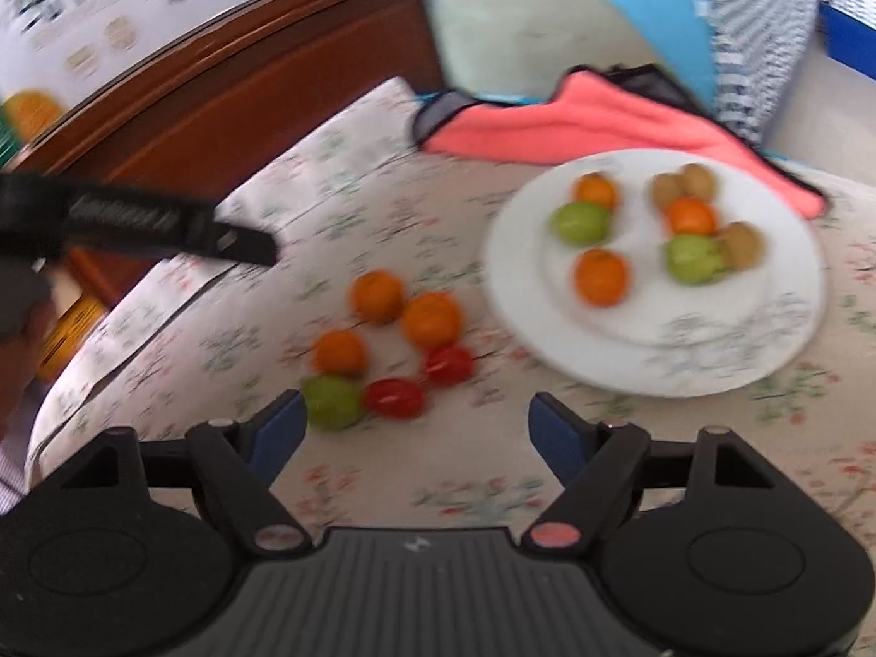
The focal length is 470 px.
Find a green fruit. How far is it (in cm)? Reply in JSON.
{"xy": [331, 401], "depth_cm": 22.1}
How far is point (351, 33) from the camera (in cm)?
42.3
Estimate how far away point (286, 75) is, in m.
0.397
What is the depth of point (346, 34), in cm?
41.9
